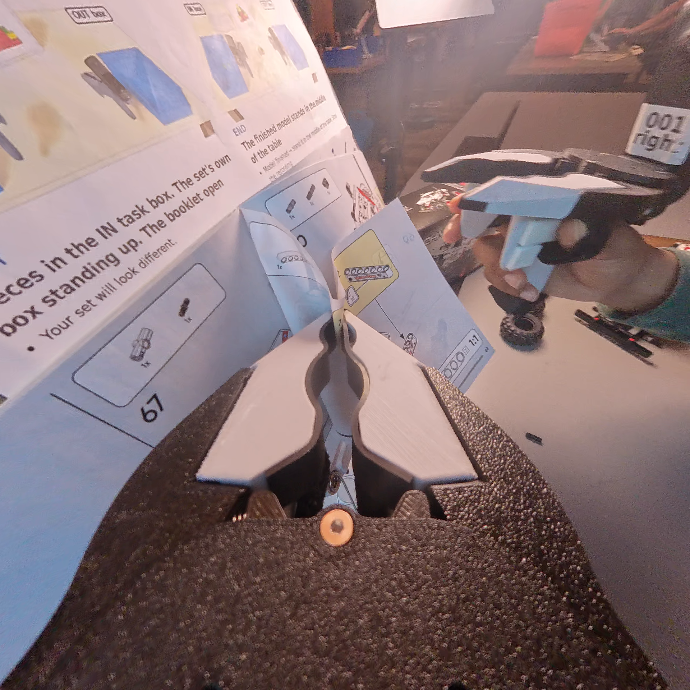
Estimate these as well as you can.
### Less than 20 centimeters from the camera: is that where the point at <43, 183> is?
Yes

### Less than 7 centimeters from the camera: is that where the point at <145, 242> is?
No

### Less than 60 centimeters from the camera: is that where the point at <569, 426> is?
Yes

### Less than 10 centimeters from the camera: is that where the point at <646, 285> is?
No

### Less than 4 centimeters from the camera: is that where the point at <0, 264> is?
No

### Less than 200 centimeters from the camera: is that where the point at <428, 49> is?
No

